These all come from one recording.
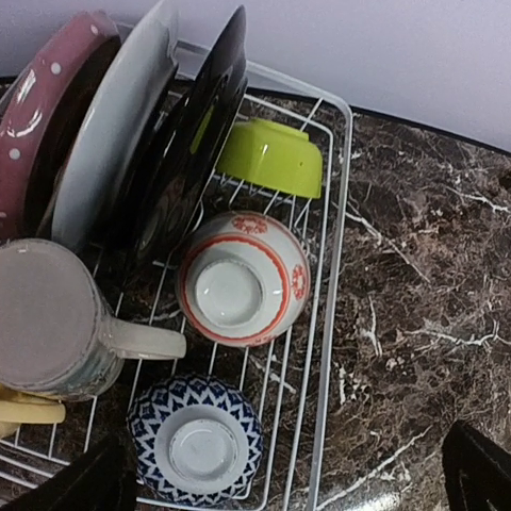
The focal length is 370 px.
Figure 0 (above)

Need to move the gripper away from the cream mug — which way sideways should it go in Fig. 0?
right
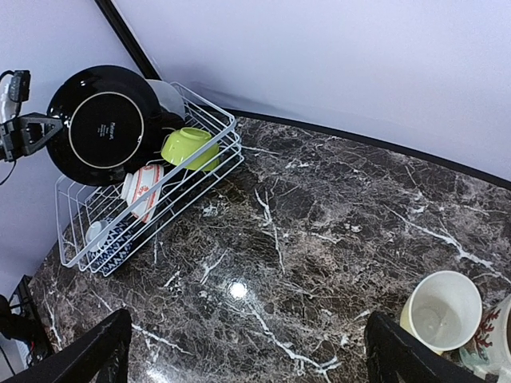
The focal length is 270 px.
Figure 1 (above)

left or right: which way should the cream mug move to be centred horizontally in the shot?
left
